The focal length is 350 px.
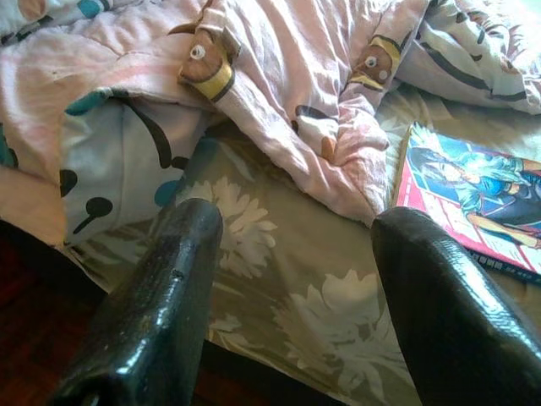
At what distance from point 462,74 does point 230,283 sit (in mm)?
366

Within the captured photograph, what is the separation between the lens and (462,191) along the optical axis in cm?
31.8

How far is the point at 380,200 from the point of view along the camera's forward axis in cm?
28.0

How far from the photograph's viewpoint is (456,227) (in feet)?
0.939

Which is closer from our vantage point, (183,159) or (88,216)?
(88,216)

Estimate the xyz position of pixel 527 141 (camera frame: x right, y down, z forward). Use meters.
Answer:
(0.312, -0.075, 0.418)

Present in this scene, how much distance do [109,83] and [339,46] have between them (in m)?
0.259

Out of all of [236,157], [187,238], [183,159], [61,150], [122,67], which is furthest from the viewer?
[236,157]

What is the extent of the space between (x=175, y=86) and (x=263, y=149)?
84 mm

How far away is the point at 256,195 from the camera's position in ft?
0.992

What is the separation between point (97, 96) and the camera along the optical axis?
0.756 feet

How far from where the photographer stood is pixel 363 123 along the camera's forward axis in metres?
0.317

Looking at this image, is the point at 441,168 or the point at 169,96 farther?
the point at 441,168

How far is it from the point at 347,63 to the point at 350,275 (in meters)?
0.244

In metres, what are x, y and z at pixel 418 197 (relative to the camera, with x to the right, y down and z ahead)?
(0.128, -0.004, 0.303)

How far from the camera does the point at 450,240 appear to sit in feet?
0.243

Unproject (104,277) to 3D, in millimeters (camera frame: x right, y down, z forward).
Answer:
(-208, 92, 412)

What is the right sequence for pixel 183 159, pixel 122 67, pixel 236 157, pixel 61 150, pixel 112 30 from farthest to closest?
pixel 112 30 → pixel 236 157 → pixel 183 159 → pixel 122 67 → pixel 61 150

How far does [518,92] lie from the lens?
1.320 feet

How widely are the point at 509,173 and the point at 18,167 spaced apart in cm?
48.5

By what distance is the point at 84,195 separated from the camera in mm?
246

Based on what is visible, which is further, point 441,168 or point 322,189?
point 441,168

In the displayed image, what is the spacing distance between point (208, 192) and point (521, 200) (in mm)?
295
